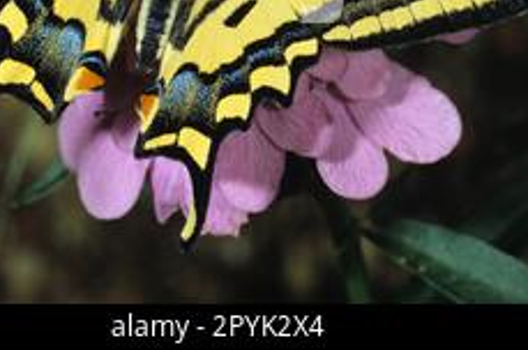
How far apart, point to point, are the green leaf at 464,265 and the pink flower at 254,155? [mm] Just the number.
28
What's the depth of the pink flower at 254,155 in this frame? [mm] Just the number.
242
